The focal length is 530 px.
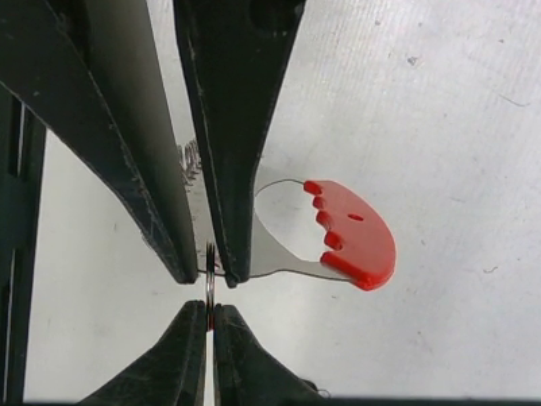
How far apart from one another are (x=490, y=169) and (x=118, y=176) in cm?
31.2

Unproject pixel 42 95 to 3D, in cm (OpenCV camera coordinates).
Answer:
(-3.7, -1.7, 8.4)

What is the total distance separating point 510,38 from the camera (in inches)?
13.38

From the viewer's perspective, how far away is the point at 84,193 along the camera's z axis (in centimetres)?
36.7

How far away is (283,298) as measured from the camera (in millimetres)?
387

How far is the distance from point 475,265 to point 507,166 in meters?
0.07

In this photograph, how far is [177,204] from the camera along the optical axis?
122mm

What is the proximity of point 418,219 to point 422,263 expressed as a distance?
0.03 metres

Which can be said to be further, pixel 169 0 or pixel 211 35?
pixel 169 0

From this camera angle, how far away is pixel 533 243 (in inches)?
14.83

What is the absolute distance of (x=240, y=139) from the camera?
99 mm

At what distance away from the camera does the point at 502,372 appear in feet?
1.33

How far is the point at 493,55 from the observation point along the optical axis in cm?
34.2

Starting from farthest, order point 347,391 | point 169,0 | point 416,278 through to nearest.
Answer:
point 347,391 > point 416,278 > point 169,0

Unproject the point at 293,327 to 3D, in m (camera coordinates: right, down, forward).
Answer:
(0.017, 0.093, 0.395)

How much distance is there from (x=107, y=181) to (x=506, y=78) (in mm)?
309

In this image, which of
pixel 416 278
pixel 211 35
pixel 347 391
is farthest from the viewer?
pixel 347 391

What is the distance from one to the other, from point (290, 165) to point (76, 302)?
0.633ft

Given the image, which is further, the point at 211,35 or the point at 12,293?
the point at 12,293

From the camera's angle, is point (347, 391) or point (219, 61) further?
point (347, 391)

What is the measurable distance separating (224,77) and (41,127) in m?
0.31

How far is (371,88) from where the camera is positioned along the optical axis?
1.140 feet

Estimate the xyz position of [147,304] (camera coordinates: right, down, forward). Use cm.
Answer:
(-9.3, 7.6, 39.1)
